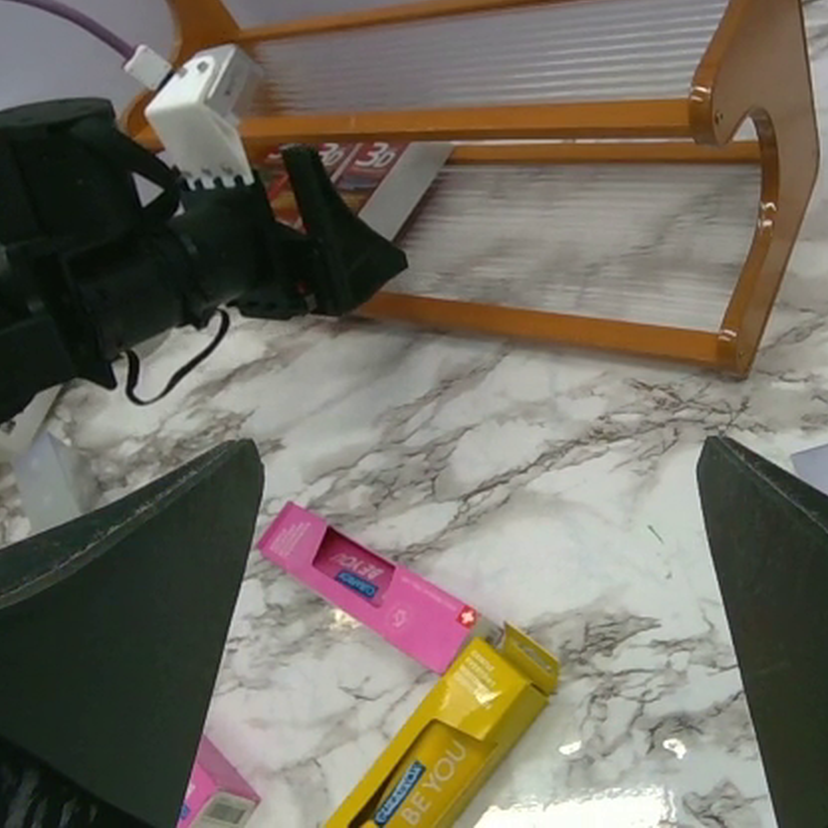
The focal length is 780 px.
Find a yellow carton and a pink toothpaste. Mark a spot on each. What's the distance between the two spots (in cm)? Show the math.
Yellow carton: at (494, 689), depth ≈ 36.9 cm
Pink toothpaste: at (428, 623), depth ≈ 40.4 cm
Offset in the image plane ≈ 4.0 cm
Depth offset = 40.4 - 36.9 = 3.5 cm
Distance = √(offset in the image plane² + depth offset²) = √(4.0² + 3.5²) = 5.3 cm
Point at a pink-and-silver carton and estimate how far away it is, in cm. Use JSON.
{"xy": [219, 799], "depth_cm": 39.3}
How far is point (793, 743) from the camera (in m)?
0.102
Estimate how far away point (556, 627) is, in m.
0.412
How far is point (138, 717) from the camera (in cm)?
10.0
